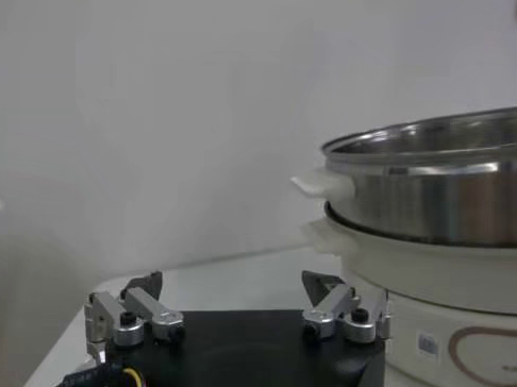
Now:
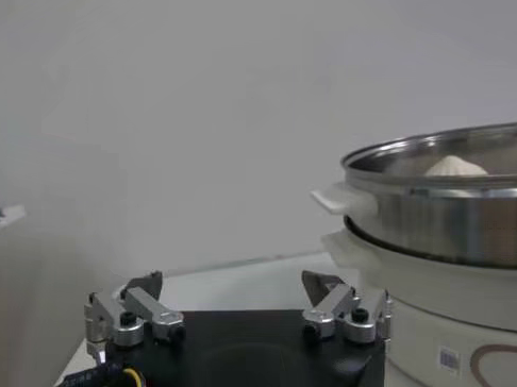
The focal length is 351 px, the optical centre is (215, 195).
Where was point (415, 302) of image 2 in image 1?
[395, 287]
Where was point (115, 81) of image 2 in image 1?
[95, 71]
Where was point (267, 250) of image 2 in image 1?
[252, 244]
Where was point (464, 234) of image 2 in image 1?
[442, 213]
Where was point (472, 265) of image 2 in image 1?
[451, 245]
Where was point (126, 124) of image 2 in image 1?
[107, 116]
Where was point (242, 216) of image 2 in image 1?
[226, 209]
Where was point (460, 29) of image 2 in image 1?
[442, 20]
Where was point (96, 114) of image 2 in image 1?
[76, 105]
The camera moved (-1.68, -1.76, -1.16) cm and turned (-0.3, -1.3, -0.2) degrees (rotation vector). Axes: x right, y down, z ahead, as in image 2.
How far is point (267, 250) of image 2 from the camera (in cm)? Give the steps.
In image 1: (252, 244)
Lens distortion: small
Without the rotation = (252, 244) rotated by (0.3, 1.3, 0.2) degrees = (260, 242)
Shift in y = 242 - 250 = -8 px, too small to triangulate
Depth ~ 71.8 cm
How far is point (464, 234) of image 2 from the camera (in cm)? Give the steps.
In image 1: (442, 213)
Lens distortion: small
Without the rotation = (442, 213) rotated by (0.3, 1.3, 0.2) degrees = (453, 212)
Shift in y = 212 - 234 = -22 px
Pixels from centre = 212 - 195 = 17 px
Depth = (focal length * move down - pixels from centre * move ahead) / shift = (351 * (-1.76) - 17 * (-1.16)) / (-22) = (-617.76 - (-19.72)) / (-22) = -598.04 / (-22) = 27.2 cm
